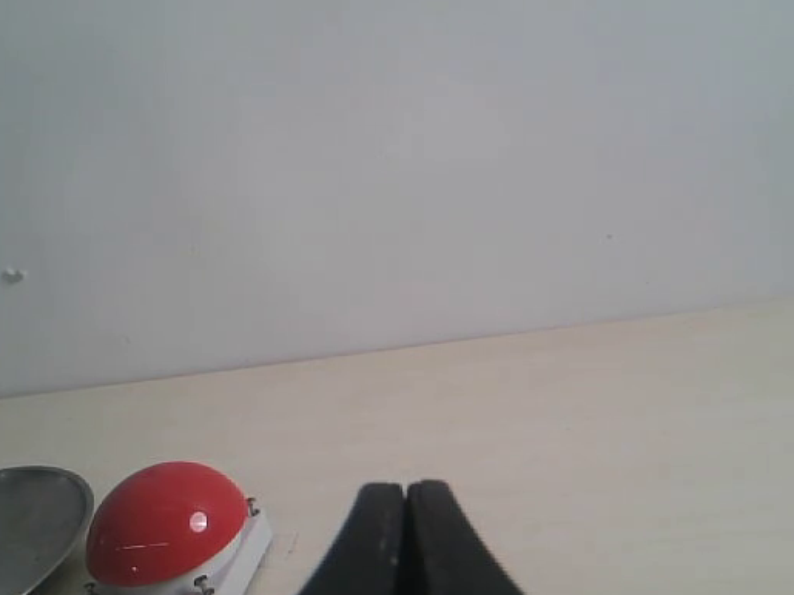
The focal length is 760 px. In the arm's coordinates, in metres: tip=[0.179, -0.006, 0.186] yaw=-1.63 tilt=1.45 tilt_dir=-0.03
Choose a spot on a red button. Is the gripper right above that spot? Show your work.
Red button: pixel (174, 514)
Spot straight below the gripper: below the picture
Offset right in the picture ≈ -0.151 m
Offset up in the picture ≈ 0.231 m
Picture right, in the arm's axes = (cos(yaw), sin(yaw)) = (cos(-1.63), sin(-1.63)) = (-0.059, -0.998)
Picture up, in the arm's axes = (-sin(yaw), cos(yaw)) = (0.998, -0.059)
Move = offset right × picture right + offset up × picture up = -0.151 × (-0.059, -0.998) + 0.231 × (0.998, -0.059) = (0.239, 0.137) m
Target = tip + move = (0.179, -0.006) + (0.239, 0.137) = (0.418, 0.131) m
Distance to move = √(0.239² + 0.137²) = 0.275 m
Lined up (within 0.02 m)? 0.275 ≥ 0.02, so no
